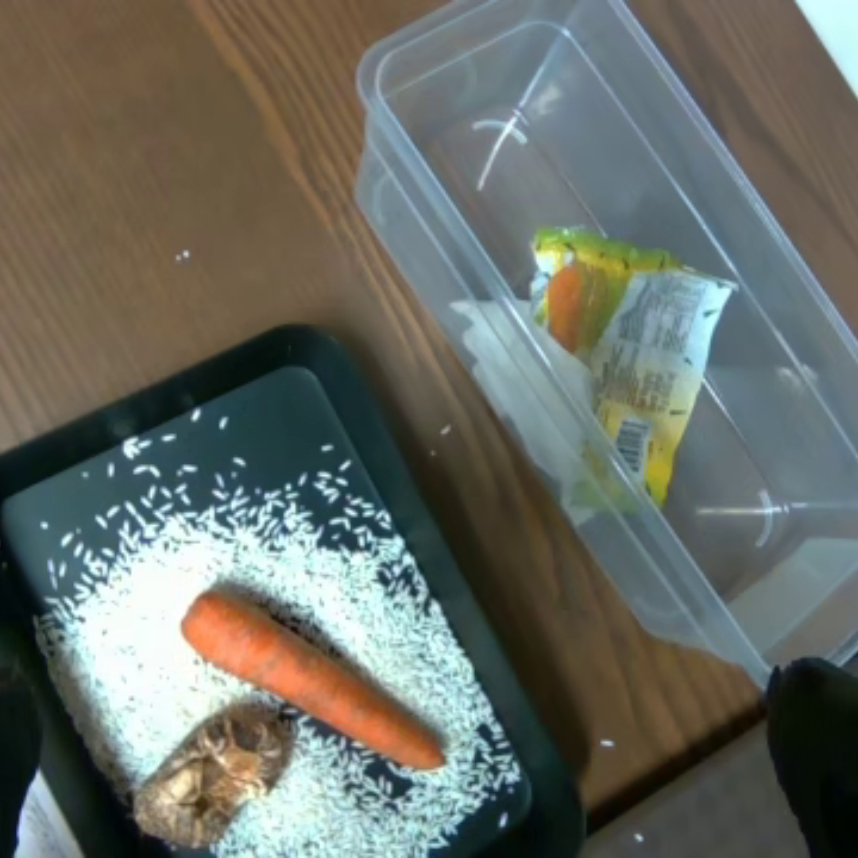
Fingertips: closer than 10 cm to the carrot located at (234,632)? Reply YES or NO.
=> NO
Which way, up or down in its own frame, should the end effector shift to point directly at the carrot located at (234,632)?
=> down
